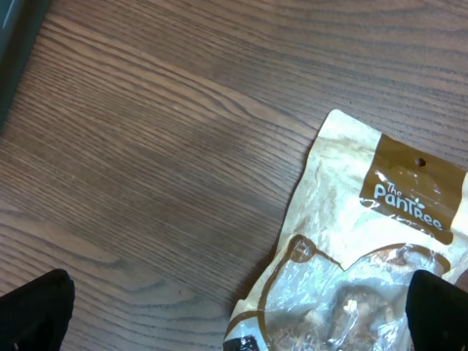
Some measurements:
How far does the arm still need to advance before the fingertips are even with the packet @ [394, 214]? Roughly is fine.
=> 11 centimetres
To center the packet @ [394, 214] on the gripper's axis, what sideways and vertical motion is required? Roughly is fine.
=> 11 centimetres to the right / 5 centimetres down
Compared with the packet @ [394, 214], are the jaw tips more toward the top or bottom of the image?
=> bottom
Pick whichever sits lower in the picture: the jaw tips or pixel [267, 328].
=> pixel [267, 328]
